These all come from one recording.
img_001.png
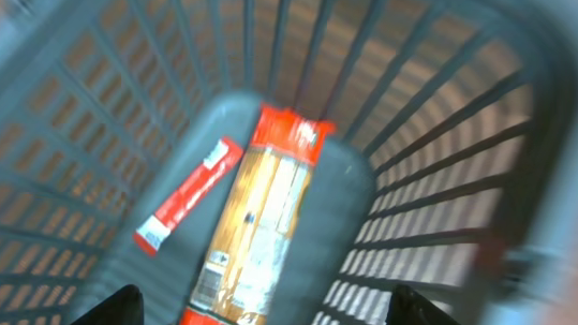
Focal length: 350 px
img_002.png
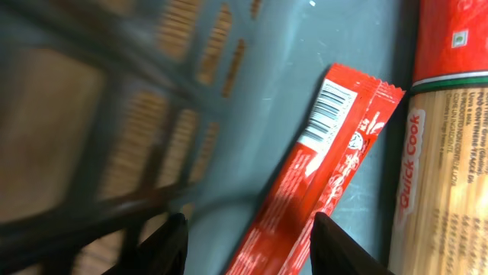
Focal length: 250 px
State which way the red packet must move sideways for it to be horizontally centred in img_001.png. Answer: right
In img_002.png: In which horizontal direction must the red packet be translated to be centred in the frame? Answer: left
